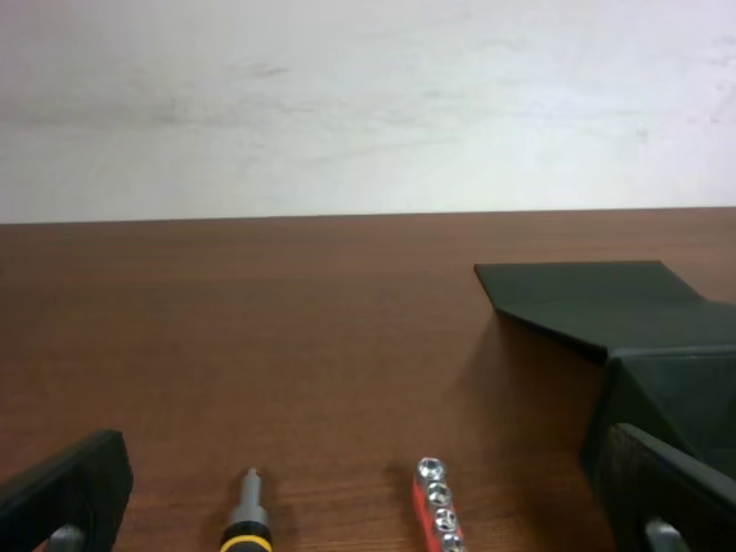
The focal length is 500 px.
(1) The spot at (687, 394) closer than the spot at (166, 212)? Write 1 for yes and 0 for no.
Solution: 1
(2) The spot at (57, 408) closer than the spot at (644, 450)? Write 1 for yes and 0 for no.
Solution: 0
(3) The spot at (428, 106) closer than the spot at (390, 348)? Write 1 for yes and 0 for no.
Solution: 0
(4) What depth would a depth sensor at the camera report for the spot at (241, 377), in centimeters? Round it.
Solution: approximately 38 centimeters
